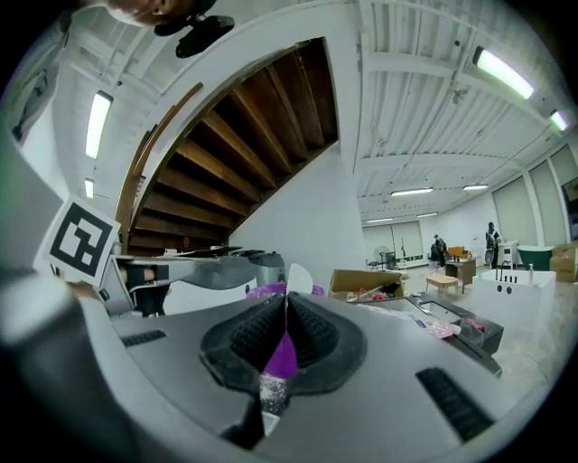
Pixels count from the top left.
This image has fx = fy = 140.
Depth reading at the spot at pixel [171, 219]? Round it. Approx. 1.2 m
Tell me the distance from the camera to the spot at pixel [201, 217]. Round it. Approx. 1.3 m
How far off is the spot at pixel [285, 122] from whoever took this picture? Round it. Approx. 1.1 m
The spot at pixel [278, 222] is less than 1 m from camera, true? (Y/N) N
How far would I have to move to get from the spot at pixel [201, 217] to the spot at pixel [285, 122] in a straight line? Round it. Approx. 1.3 m
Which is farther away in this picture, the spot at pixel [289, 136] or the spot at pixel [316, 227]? The spot at pixel [316, 227]
